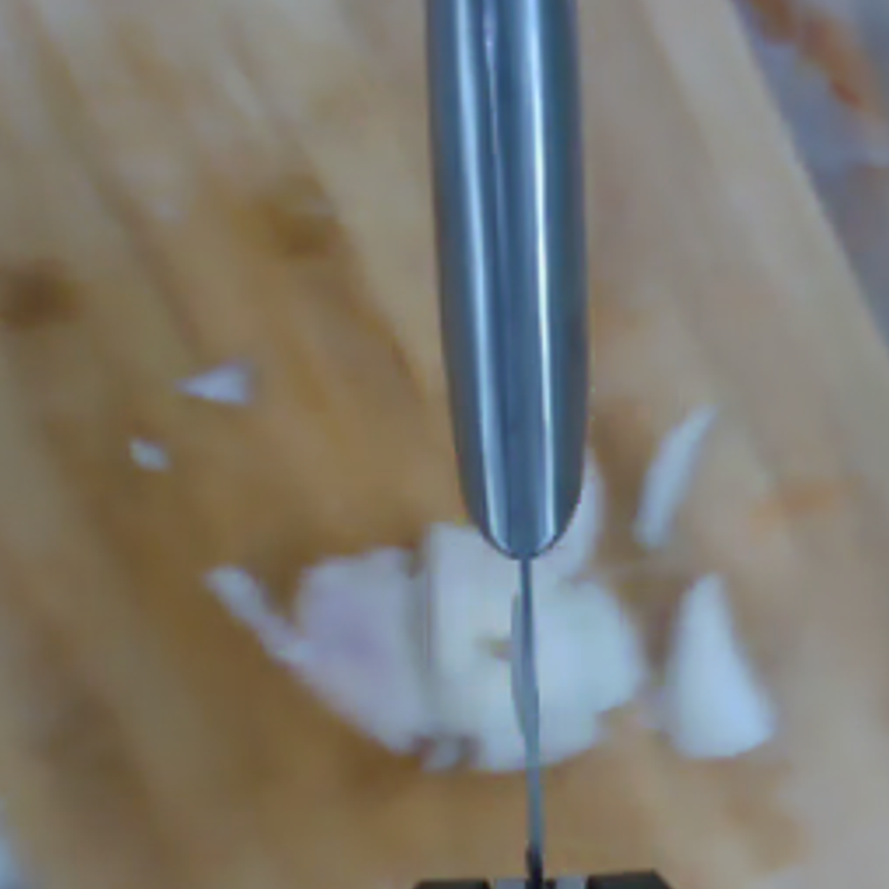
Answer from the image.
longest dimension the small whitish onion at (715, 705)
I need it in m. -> 0.034 meters.
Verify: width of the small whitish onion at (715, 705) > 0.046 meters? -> No.
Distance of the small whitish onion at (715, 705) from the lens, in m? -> 0.364 meters.
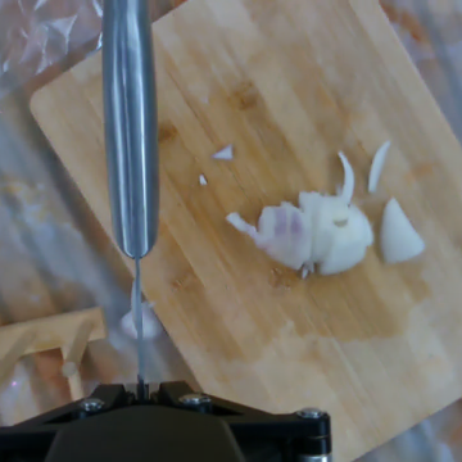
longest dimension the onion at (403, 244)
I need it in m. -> 0.033 meters.
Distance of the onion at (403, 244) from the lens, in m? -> 0.395 meters.
